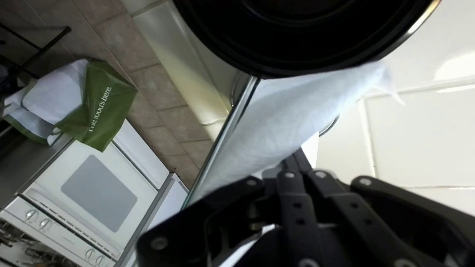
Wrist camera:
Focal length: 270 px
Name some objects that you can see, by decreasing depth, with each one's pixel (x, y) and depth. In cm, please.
1. white oven: [102, 198]; 175.8 cm
2. green paper bag: [108, 98]; 160.7 cm
3. black metal rack: [8, 85]; 140.6 cm
4. black round pan: [264, 39]; 23.8 cm

